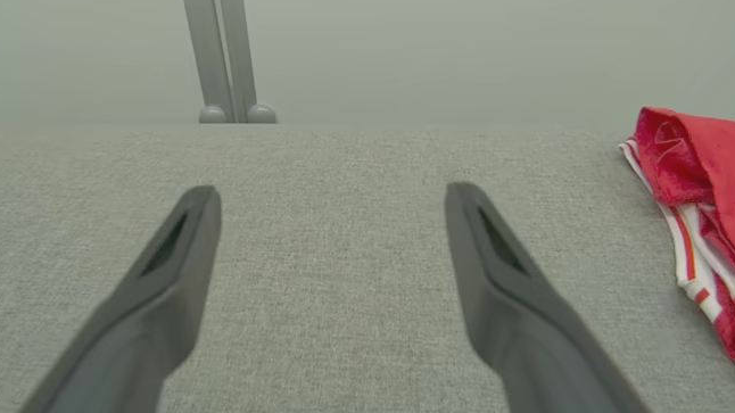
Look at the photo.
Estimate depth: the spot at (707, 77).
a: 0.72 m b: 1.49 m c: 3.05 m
a

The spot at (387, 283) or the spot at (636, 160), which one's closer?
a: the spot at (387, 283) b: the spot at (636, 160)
a

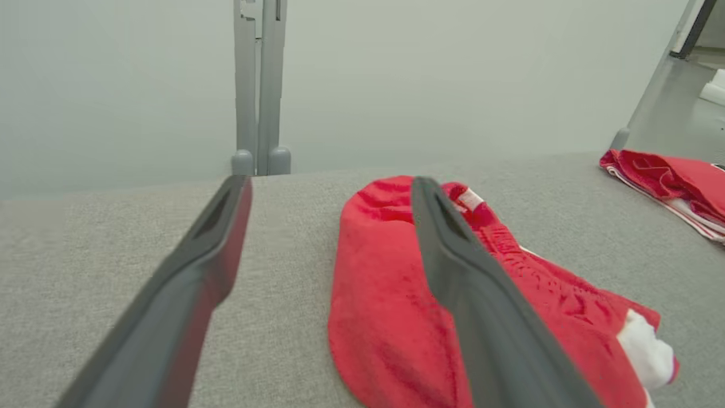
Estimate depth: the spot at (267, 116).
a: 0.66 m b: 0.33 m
a

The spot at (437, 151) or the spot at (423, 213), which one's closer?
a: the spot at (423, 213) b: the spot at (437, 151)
a

